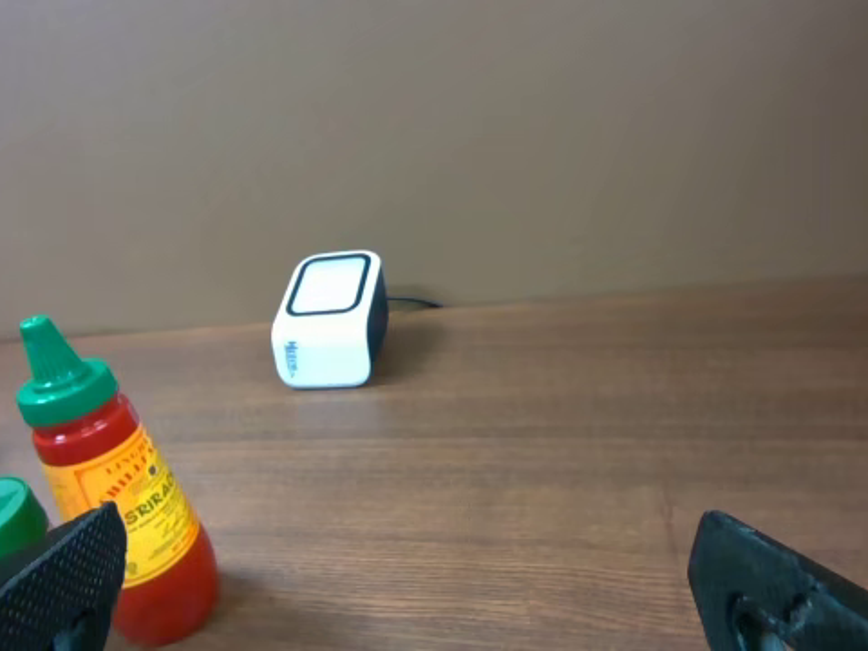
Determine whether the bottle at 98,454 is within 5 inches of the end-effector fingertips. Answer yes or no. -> No
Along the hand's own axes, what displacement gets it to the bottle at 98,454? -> Left 5.5 inches, down 3.6 inches, forward 5.6 inches
